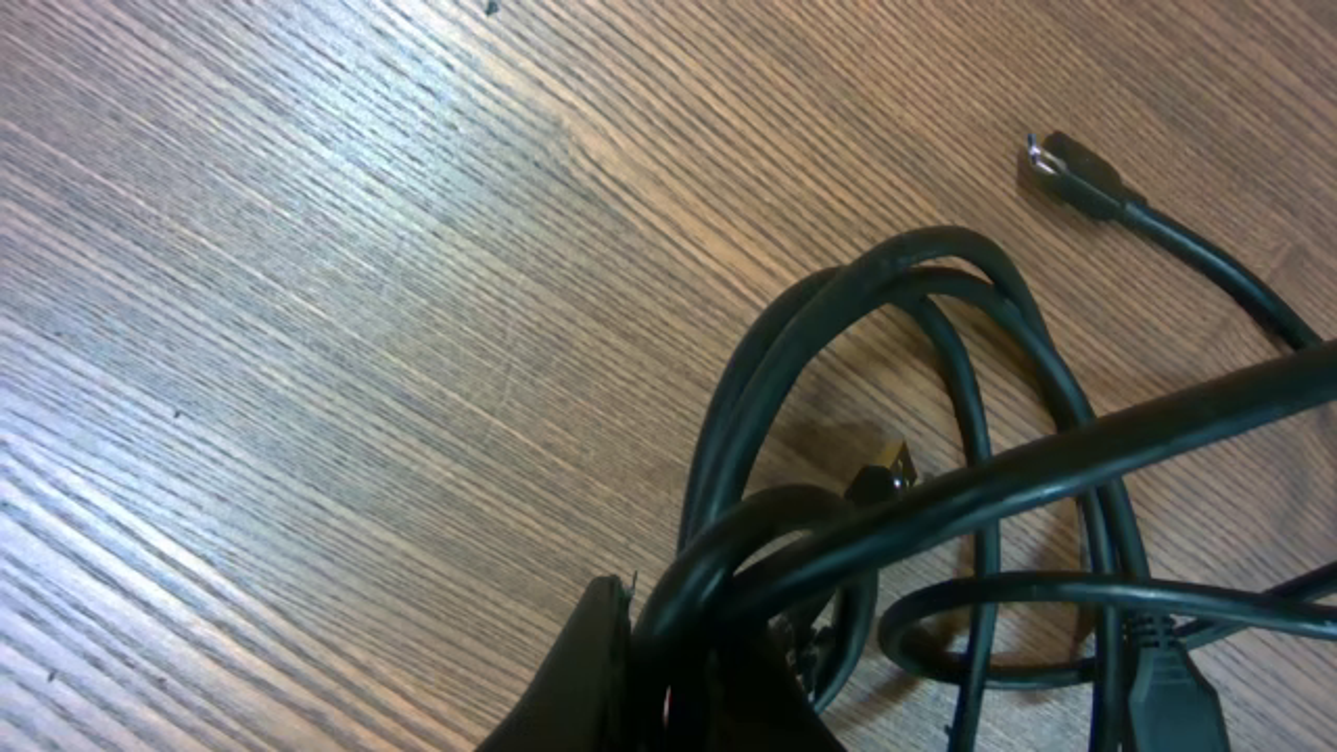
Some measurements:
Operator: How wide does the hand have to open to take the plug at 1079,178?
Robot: 14 mm.
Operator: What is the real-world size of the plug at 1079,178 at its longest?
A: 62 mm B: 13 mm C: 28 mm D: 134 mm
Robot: C
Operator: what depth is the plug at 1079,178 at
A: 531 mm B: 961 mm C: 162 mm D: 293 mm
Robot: C
